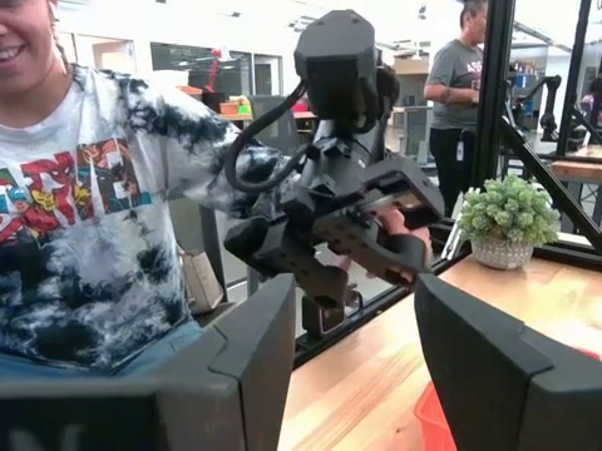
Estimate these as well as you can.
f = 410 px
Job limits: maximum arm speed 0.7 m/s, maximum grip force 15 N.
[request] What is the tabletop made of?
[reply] Light wood
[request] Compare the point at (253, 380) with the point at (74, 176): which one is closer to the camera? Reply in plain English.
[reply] Out of the point at (253, 380) and the point at (74, 176), closest to the camera is the point at (253, 380).
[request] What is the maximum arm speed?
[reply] The maximum arm speed is 0.7 m/s.
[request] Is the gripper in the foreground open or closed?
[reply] Open
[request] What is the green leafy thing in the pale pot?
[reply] A potted plant
